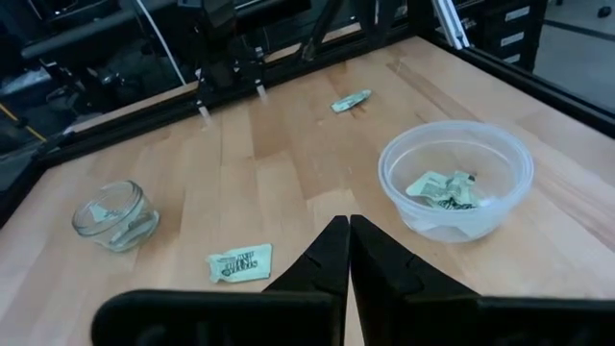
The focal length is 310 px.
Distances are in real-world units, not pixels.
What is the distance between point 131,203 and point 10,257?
211 millimetres

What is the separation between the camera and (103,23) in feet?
2.505

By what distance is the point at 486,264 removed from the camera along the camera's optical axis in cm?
22.3

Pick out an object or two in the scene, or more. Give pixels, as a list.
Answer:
- small glass cup [114, 215]
- round clear plastic container [456, 180]

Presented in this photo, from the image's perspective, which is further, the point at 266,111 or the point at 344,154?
the point at 266,111

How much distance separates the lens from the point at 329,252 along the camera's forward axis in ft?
0.249

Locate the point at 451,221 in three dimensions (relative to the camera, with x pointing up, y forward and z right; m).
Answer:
(-0.031, 0.211, 0.096)

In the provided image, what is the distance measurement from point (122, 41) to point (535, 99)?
88.4 centimetres

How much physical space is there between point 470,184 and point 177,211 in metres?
0.311

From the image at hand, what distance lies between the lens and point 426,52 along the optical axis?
0.497m

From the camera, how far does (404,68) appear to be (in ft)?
1.567

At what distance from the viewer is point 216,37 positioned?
1.579 ft

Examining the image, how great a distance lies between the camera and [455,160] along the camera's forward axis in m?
0.291

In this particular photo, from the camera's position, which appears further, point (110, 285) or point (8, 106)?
point (8, 106)

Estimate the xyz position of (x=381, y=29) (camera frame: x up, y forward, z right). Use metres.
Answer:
(0.160, 0.336, 0.078)

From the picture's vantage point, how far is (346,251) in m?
0.077

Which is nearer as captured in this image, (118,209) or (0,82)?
(118,209)

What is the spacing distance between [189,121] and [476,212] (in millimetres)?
481
